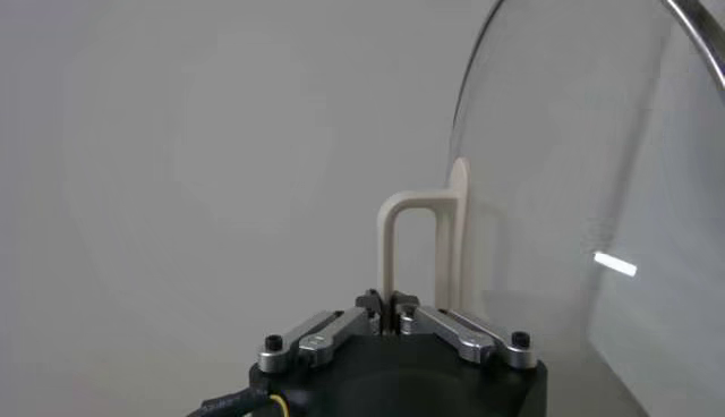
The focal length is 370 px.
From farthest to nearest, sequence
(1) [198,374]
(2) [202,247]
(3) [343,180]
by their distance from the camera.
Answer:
(1) [198,374]
(2) [202,247]
(3) [343,180]

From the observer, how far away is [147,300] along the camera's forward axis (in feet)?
2.198

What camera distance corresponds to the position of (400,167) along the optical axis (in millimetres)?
562

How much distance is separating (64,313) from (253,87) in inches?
22.32

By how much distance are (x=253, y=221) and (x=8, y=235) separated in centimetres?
48.4

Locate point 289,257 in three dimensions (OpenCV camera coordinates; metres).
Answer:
(-0.127, 0.076, 0.618)

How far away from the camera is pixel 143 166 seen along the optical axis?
0.618 m

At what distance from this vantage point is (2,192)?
67.0cm

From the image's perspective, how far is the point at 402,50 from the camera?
1.741 feet

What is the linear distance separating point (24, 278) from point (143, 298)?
24.5 cm

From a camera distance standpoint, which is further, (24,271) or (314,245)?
(24,271)

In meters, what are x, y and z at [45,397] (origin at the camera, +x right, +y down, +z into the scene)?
(-0.633, 0.365, 0.729)

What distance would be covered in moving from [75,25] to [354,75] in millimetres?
460

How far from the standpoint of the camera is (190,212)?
0.624m

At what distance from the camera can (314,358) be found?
0.500 ft

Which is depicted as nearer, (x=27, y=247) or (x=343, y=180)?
(x=343, y=180)

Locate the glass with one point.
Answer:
(590,193)

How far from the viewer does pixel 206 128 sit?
1.935 feet
